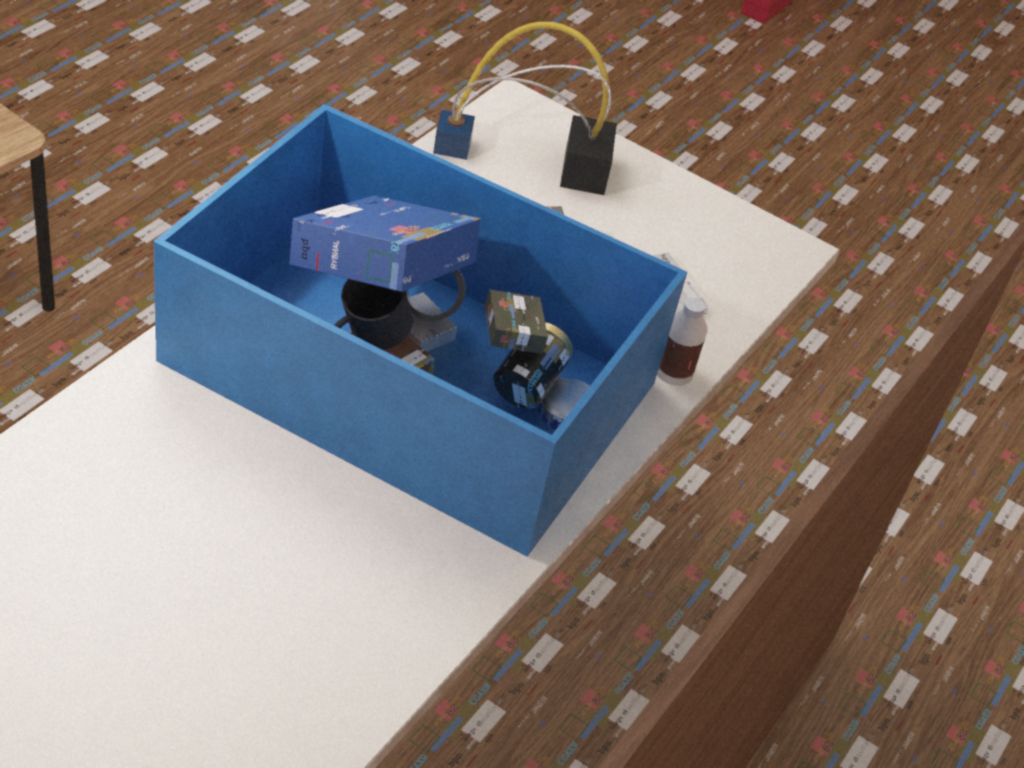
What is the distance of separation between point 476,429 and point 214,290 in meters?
0.40

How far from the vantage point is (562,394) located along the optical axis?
222.7 centimetres

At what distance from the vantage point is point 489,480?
2.00 metres

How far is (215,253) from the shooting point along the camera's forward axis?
7.231ft

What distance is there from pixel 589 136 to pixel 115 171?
5.460 feet

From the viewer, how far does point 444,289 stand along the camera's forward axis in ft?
7.88

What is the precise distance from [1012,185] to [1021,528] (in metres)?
1.31

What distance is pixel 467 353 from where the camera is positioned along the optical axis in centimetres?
230.9

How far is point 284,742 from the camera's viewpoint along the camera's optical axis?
181.1 centimetres

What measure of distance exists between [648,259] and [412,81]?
2.28 m

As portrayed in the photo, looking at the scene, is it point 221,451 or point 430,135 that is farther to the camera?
point 430,135

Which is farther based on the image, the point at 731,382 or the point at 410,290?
the point at 731,382

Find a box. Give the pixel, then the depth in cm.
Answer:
(515,321), 216.2 cm

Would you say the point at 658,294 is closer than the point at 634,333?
No

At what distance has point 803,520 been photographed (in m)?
1.88

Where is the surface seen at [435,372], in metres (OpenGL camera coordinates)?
(-0.110, 0.017, -2.271)

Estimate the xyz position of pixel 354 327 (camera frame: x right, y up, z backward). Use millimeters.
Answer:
(-215, 77, -2148)

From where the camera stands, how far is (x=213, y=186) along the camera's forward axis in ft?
12.70
